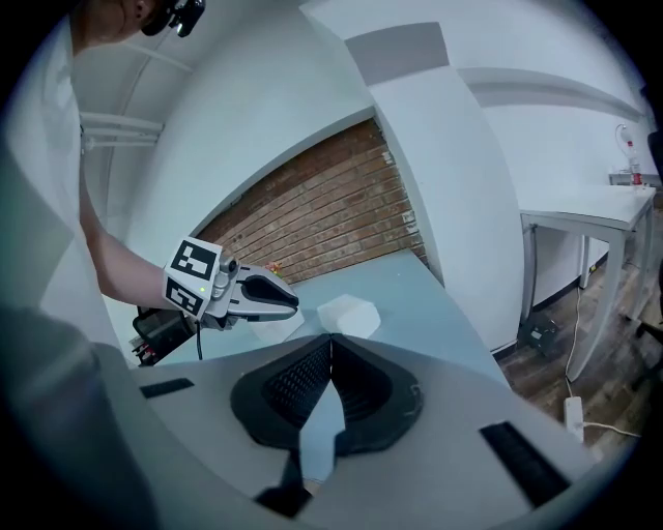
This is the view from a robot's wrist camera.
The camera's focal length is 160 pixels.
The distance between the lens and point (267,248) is 0.964 meters.
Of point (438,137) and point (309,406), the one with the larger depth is point (438,137).
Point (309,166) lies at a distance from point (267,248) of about 0.557 meters.
